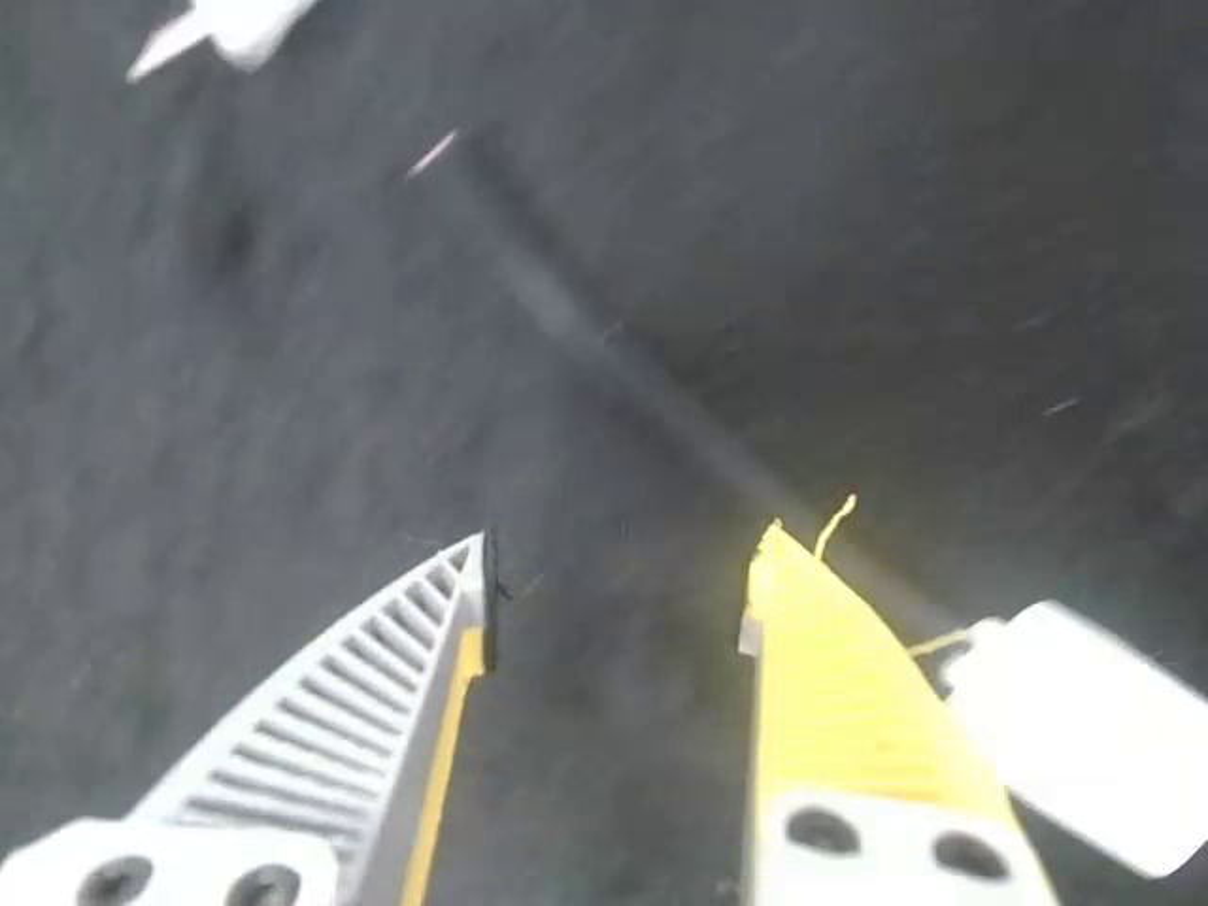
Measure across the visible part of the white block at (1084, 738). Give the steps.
Real size ~ 3.6 cm
Edge pixels: (1037, 811), (1141, 654)
Apparent size = sqrt((1141 - 1037)**2 + (811 - 654)**2) = 188 px
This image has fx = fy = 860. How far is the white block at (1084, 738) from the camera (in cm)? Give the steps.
Distance = focal length * real size / apparent size = 860 * 3.6 / 188 = 16.5 cm
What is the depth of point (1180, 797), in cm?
16.5
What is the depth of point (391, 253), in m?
0.142
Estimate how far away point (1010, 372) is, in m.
0.150
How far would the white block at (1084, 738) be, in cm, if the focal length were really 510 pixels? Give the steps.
Distance = focal length * real size / apparent size = 510 * 3.6 / 188 = 9.8 cm
